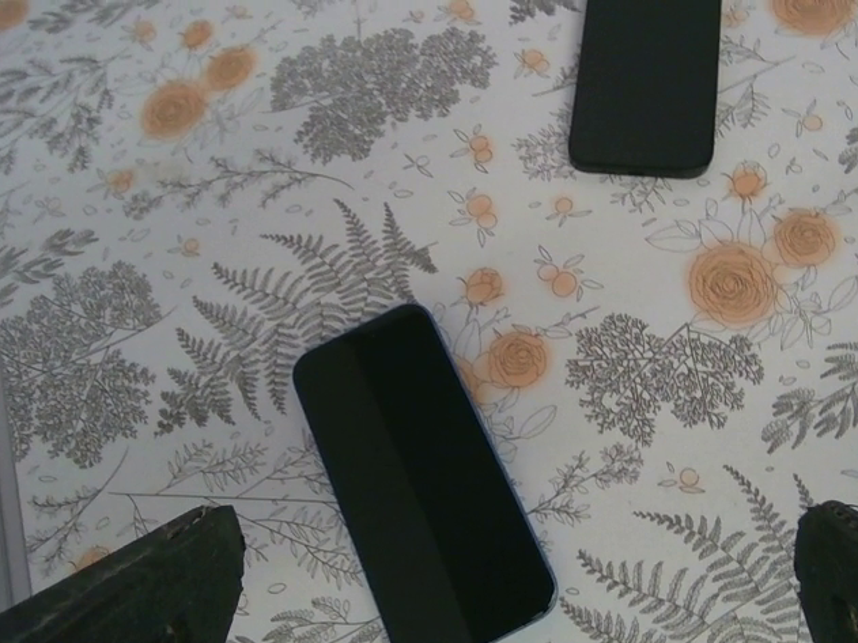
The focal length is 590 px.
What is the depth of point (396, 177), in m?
0.310
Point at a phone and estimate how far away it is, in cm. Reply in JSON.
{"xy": [461, 581], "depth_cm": 23.8}
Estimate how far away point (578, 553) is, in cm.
24.3
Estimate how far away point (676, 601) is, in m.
0.234
